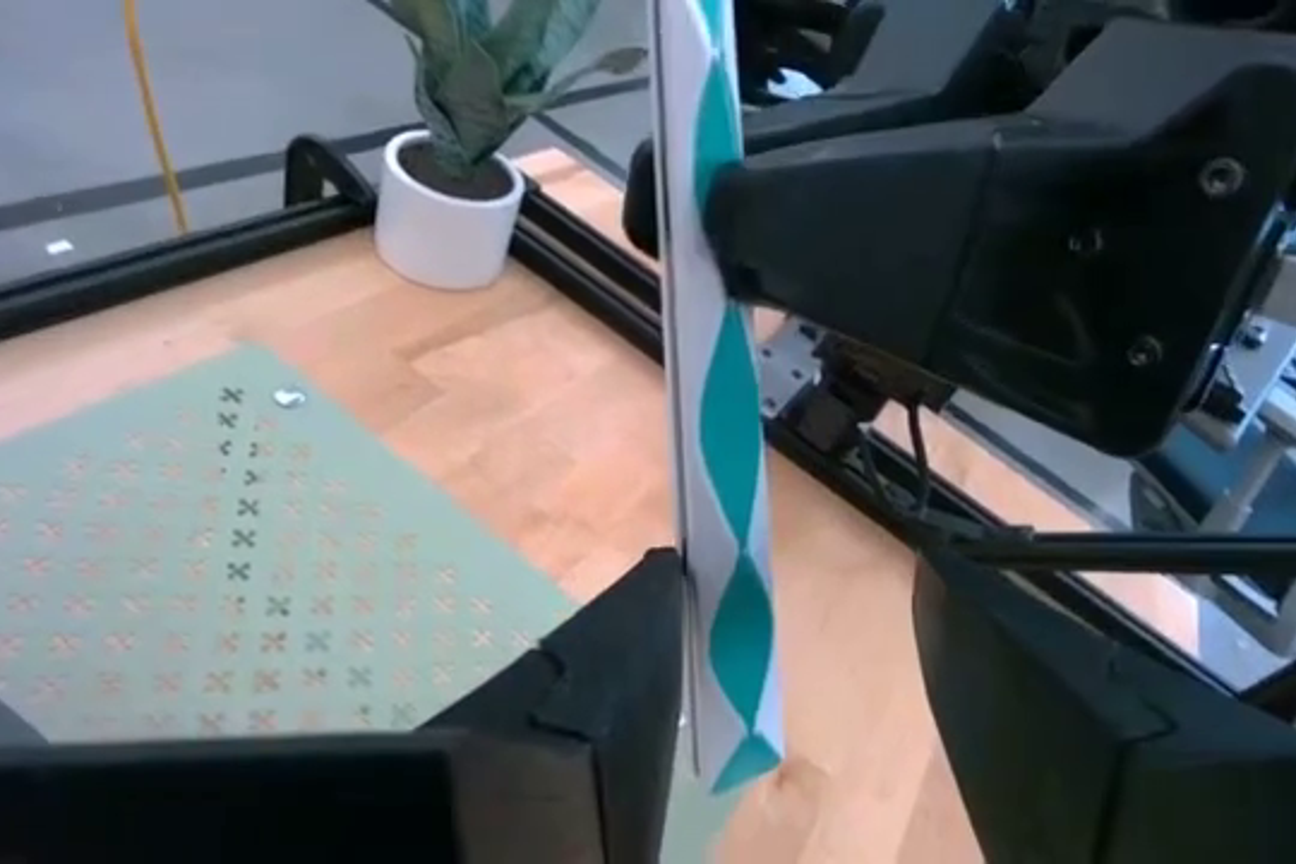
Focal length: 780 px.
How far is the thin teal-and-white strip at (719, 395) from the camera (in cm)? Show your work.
Real span ≈ 1.1 cm
Edges: (671, 398), (757, 393)
Span in pixels = √((757 − 671)² + (398 − 393)²) = 86 px
Distance from the camera = focal length × real span / span in pixels = 780 × 1.1 / 86 = 10.0 cm
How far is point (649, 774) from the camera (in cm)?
7.9
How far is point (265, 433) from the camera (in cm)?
25.4
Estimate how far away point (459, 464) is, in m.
0.471
